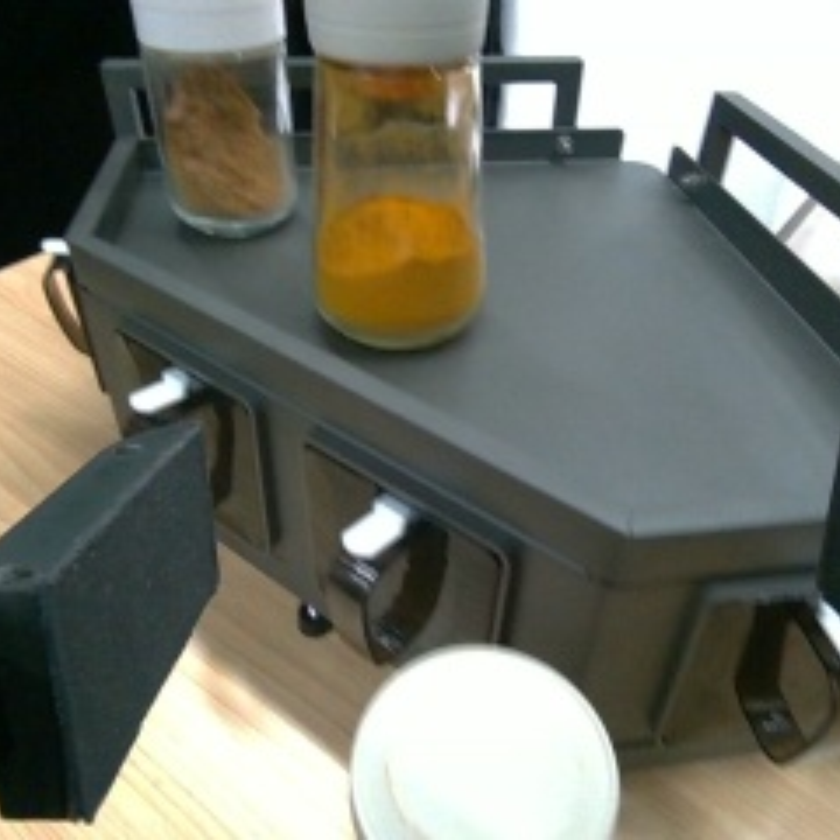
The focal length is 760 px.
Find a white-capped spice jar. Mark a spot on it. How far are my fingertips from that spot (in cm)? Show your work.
Where the fingertips would meet: at (510, 464), depth ~ 11.2 cm
White-capped spice jar: at (484, 750), depth ~ 14.9 cm
Forward = object depth - fingertip depth = 14.9 - 11.2 = 3.7 cm
Right of the fingertips ~ -0.2 cm
Down from the fingertips ~ 5.9 cm
Distance = sqrt(forward**2 + right**2 + down**2) = sqrt(3.7**2 + (-0.2)**2 + 5.9**2) = 7.0 cm
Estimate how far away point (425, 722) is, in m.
0.153
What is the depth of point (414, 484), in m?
0.216
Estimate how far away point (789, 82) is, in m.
1.914
